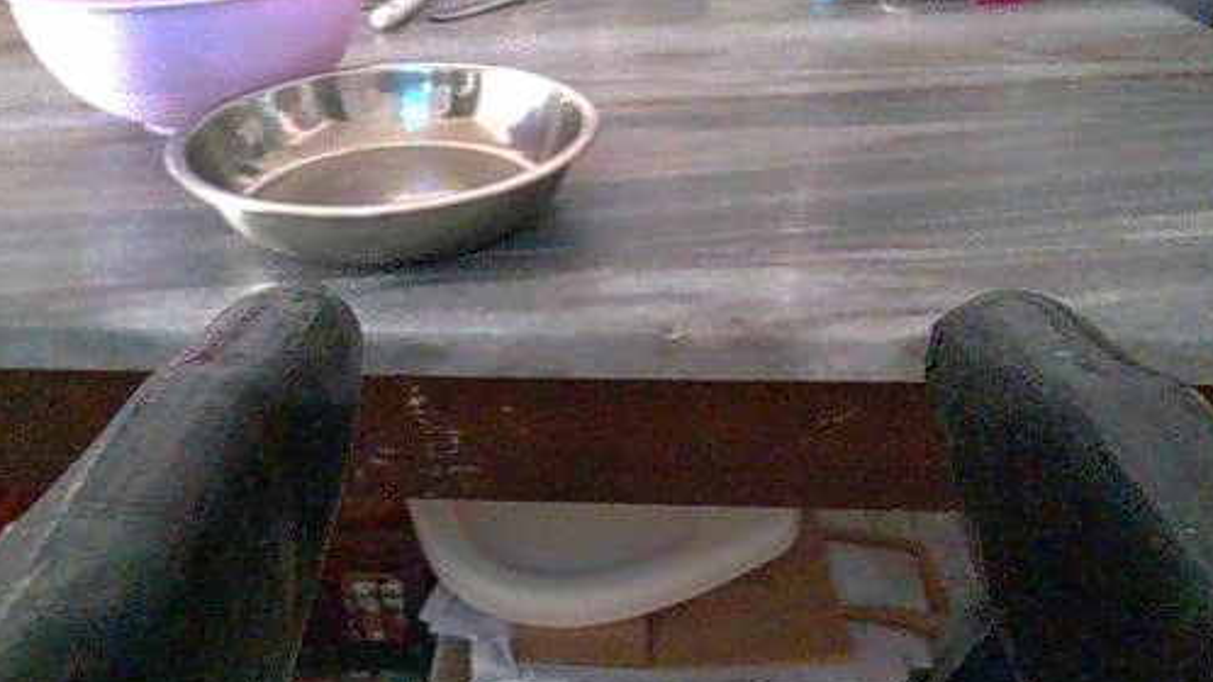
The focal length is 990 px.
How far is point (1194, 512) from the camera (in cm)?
6.4
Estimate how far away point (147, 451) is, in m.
0.066
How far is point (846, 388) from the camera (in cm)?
28.0
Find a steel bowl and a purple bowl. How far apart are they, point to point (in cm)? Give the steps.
Steel bowl: at (388, 164), depth ≈ 35.8 cm
Purple bowl: at (154, 30), depth ≈ 35.4 cm
Gap across the image ≈ 9.6 cm
Depth gap = 35.8 − 35.4 = 0.4 cm
Total distance = √(gap across the image² + depth gap²) = √(9.6² + 0.4²) = 9.6 cm
